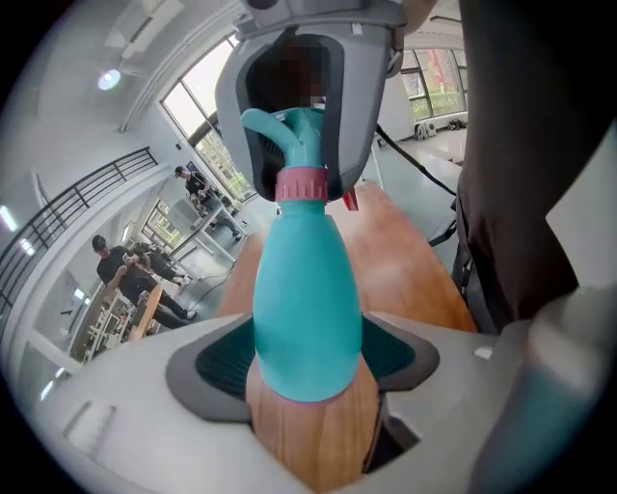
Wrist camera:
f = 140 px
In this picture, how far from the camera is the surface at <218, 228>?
4.22 metres
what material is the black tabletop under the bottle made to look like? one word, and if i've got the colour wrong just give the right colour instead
brown
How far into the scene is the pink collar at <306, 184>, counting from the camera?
0.09 metres
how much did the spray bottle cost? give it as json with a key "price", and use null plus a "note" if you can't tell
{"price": null, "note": "can't tell the price from the photo"}
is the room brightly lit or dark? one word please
bright
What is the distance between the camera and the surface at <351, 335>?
0.09 metres
